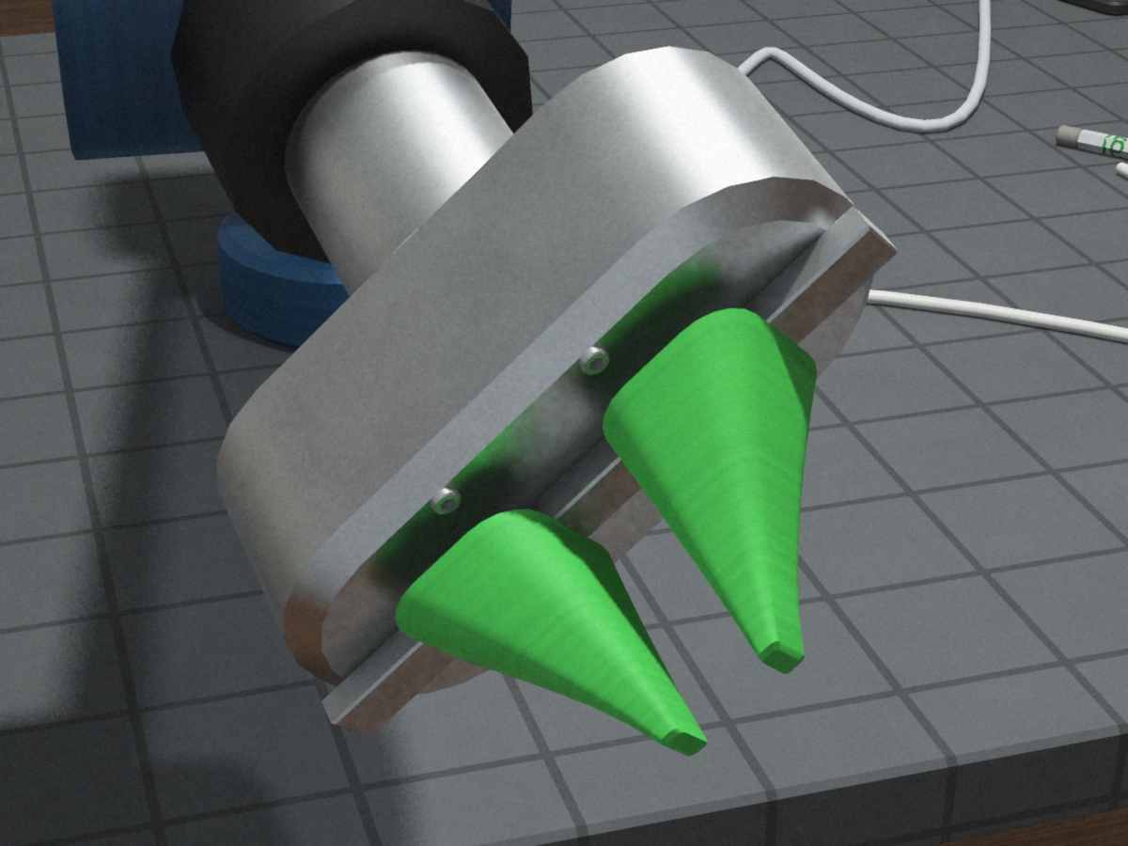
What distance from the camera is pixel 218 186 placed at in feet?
3.13

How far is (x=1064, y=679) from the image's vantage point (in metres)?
0.60

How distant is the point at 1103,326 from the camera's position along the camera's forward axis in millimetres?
808

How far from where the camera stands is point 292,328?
791 millimetres

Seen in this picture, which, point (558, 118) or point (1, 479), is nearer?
point (558, 118)

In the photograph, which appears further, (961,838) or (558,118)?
(961,838)

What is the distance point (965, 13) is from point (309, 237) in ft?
2.78

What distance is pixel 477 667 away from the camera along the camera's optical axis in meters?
0.38

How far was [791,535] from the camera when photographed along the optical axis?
32.9 centimetres

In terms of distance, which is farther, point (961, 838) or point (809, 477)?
point (809, 477)

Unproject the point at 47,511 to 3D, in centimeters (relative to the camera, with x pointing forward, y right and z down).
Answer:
(68.9, -17.0, 2.9)

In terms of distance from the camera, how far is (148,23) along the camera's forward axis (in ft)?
1.38

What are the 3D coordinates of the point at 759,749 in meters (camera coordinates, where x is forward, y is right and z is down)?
(0.573, 0.053, 0.089)

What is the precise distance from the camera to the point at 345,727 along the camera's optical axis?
36.3 centimetres

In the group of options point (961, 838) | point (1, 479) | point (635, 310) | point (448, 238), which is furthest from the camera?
point (1, 479)

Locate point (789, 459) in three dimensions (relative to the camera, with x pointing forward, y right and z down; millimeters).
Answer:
(334, 36, 6)

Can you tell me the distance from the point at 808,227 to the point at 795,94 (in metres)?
0.76

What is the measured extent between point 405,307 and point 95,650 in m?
0.30

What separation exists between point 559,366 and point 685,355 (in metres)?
0.02

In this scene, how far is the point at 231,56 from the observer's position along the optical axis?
40.0 centimetres

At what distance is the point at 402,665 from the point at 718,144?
4.06 inches

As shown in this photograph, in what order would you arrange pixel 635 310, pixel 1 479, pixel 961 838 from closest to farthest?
pixel 635 310 → pixel 961 838 → pixel 1 479

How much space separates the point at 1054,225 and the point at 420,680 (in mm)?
615
